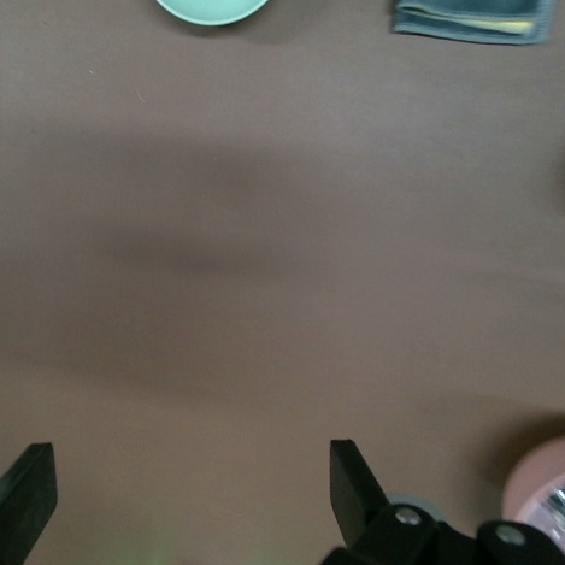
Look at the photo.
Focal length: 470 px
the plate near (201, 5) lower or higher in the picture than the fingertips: higher
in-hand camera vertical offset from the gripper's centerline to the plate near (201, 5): up 27 cm
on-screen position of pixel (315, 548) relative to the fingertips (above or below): below
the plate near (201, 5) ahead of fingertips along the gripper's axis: 28 cm
